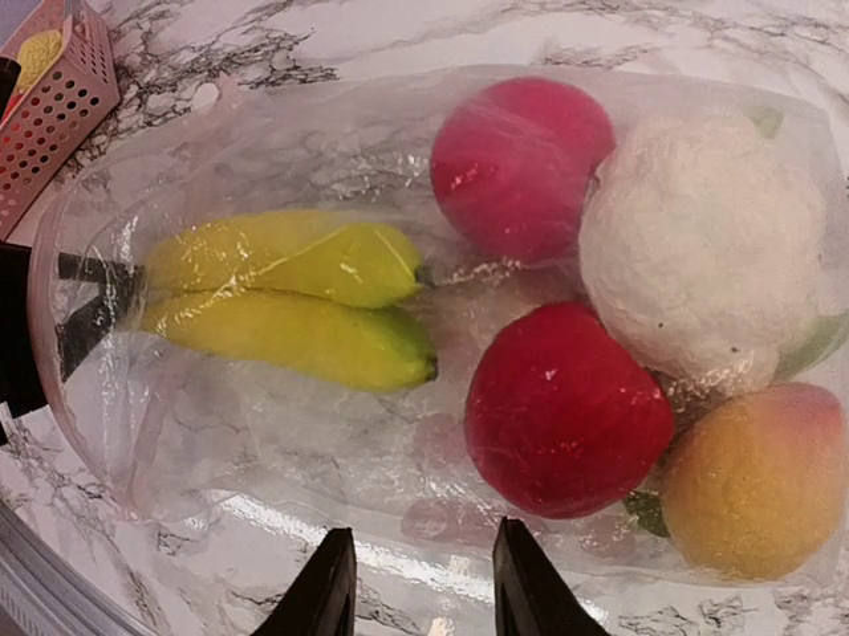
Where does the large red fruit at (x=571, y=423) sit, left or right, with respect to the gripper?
Pretty sure it's right.
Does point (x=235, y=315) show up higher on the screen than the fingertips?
Yes.
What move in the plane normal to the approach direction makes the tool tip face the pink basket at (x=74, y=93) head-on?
The move is 28.5 centimeters left and 12.9 centimeters up.
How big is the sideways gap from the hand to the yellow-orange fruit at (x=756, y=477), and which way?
10.6 centimeters right, more or less.
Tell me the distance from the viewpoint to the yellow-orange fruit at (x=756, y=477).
I'd say 11.0 centimeters.
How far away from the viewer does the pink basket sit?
I'd say 27.7 centimeters.
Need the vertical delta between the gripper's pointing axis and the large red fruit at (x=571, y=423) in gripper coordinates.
0.2 centimeters up in the tool frame.
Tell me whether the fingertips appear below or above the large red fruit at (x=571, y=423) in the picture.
In the picture, the fingertips are below the large red fruit at (x=571, y=423).
